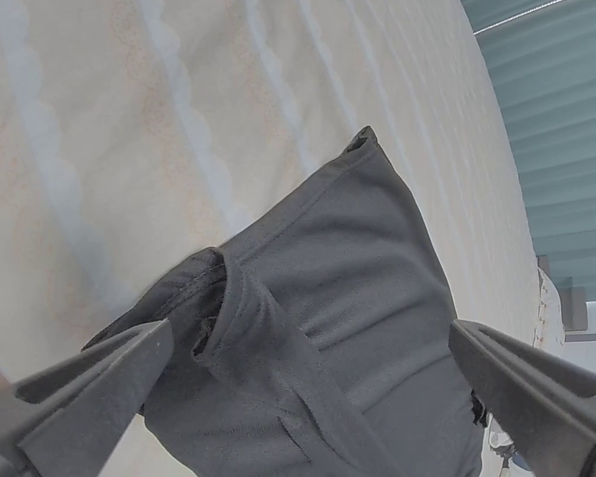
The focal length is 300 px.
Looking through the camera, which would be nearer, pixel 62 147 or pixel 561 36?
pixel 62 147

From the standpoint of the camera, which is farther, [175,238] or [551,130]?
[551,130]

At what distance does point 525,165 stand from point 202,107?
1.750 meters

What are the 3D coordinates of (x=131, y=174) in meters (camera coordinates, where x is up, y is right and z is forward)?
(0.029, -0.082, 0.135)

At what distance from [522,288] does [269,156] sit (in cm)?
103.9

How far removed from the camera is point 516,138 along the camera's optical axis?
4.244 feet

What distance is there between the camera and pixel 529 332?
94.0cm

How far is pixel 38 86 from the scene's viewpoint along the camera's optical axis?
10.0 centimetres

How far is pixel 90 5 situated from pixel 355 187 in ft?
0.728

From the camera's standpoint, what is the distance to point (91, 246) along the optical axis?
123mm

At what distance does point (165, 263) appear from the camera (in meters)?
0.148

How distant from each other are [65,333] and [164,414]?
0.065 metres

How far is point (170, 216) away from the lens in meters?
0.150

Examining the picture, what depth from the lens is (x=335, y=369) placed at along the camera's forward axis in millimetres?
221

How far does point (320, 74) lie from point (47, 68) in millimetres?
203

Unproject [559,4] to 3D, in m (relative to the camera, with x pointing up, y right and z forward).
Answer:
(0.995, 1.205, 0.814)

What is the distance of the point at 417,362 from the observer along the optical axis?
0.305m

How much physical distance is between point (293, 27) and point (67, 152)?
0.654 ft

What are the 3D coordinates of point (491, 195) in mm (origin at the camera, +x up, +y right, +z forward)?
(86, 457, 630)

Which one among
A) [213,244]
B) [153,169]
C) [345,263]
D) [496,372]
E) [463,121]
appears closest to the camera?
[496,372]

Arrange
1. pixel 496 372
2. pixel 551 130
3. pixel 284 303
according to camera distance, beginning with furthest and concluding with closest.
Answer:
pixel 551 130
pixel 284 303
pixel 496 372

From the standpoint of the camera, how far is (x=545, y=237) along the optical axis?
146.0cm

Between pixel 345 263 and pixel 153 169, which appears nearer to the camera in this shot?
pixel 153 169
